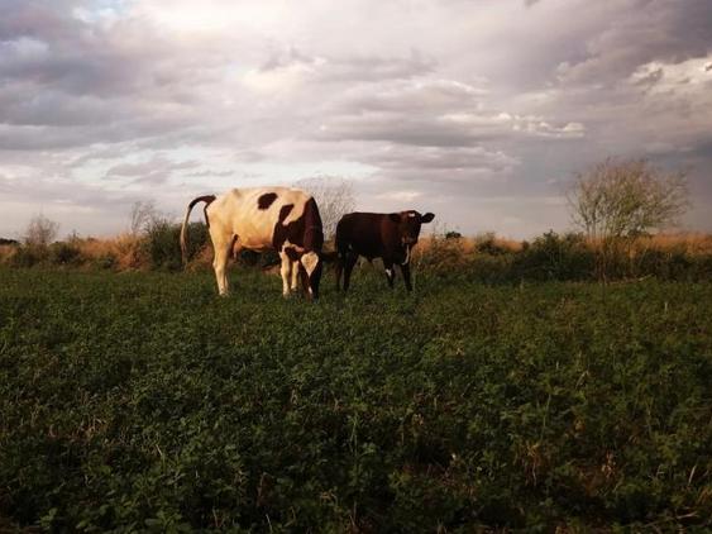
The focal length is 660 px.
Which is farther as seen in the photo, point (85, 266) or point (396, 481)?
point (85, 266)

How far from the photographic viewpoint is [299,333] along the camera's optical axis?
824 centimetres

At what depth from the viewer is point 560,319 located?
32.1ft

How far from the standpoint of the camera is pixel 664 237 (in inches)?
757

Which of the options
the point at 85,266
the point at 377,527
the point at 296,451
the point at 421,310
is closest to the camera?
the point at 377,527

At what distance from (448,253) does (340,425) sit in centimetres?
1440

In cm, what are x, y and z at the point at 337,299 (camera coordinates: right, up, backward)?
(-36, -60, -1229)

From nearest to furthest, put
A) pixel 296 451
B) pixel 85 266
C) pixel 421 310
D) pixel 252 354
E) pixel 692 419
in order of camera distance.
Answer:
1. pixel 296 451
2. pixel 692 419
3. pixel 252 354
4. pixel 421 310
5. pixel 85 266

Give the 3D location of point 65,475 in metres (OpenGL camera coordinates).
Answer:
(-1.97, -1.41, -4.35)

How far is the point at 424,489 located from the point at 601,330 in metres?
5.12

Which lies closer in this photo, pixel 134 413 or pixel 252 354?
pixel 134 413

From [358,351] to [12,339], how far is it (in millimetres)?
4397

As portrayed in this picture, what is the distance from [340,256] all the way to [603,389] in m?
9.24

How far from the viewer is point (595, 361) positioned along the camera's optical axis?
7.05 metres

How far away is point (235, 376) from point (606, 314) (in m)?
6.36

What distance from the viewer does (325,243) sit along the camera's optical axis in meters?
21.7

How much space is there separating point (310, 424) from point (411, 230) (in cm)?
921

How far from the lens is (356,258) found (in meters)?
14.9

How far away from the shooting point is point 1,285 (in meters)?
15.7

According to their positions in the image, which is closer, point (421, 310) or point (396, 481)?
point (396, 481)

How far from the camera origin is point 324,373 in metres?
6.27

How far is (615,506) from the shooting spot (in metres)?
4.14

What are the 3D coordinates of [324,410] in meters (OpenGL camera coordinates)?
(-0.26, -1.16, -5.31)
